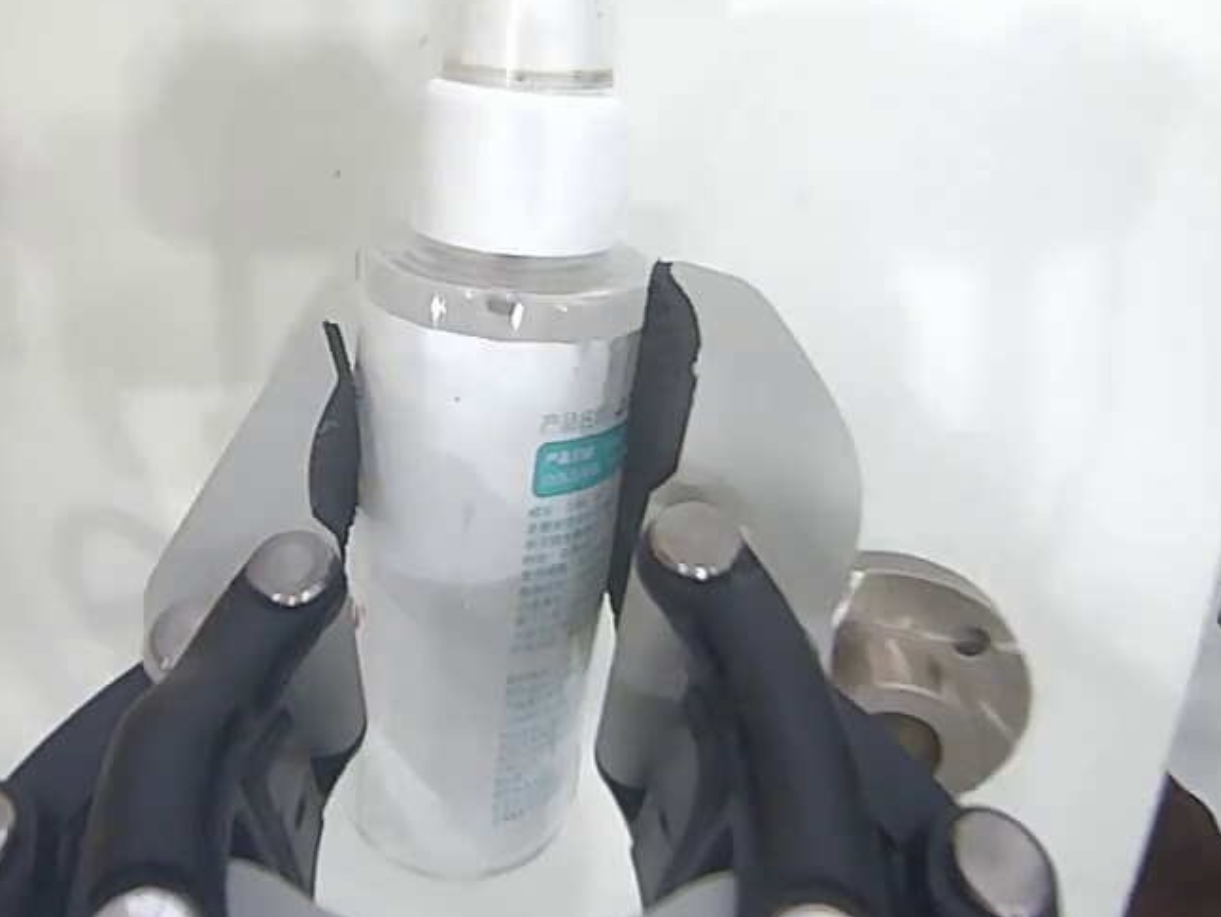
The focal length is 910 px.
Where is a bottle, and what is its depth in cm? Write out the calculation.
Location: (499, 322)
Opposite edges: (359, 331), (632, 368)
Span in pixels = √((632 − 359)² + (368 − 331)²) = 275 px
Actual span ≈ 3.5 cm
Distance = focal length × actual span ÷ span in pixels = 910 × 3.5 ÷ 275 = 11.6 cm
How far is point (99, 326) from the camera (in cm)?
20.2
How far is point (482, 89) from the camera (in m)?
0.098
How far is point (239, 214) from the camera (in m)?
0.186
